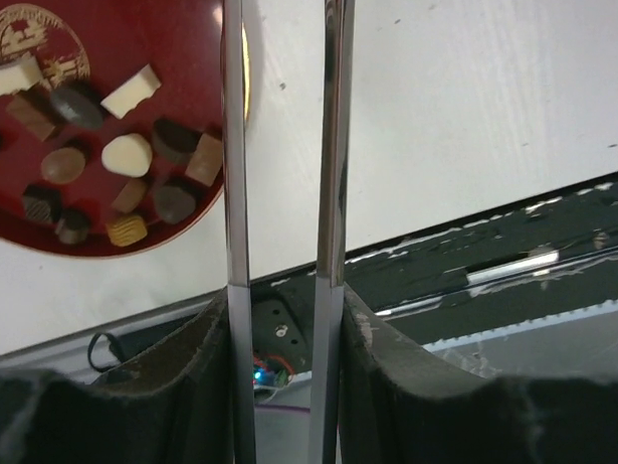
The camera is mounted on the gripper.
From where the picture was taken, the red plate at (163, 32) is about 277 millimeters away.
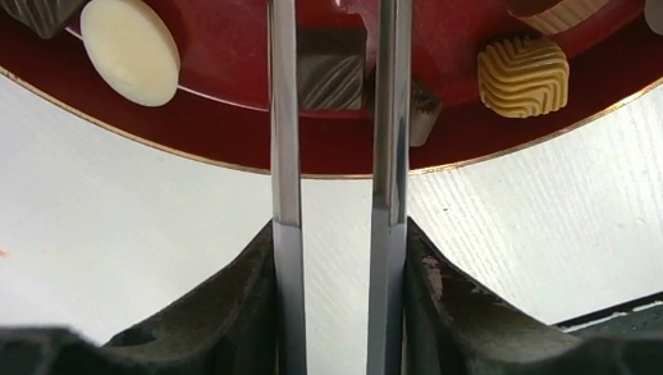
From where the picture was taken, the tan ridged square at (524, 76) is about 174 millimeters away.
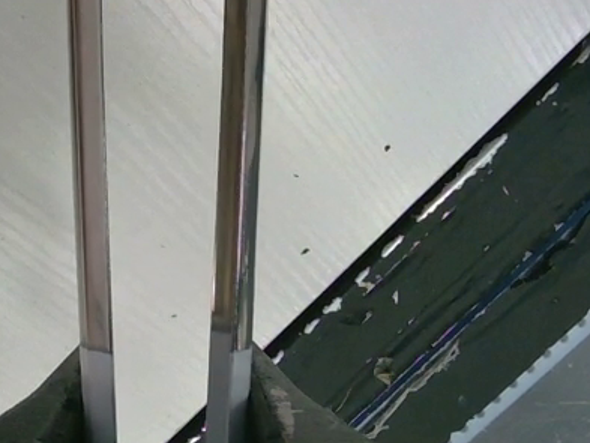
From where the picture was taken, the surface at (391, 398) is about 308 millimeters away.
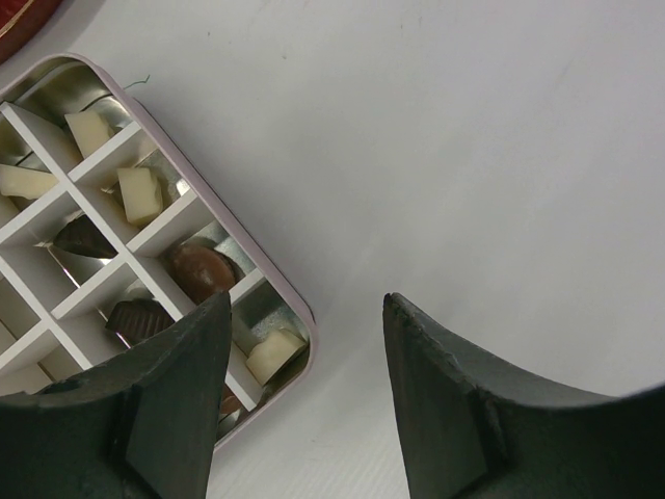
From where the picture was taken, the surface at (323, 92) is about 253 millimeters away.
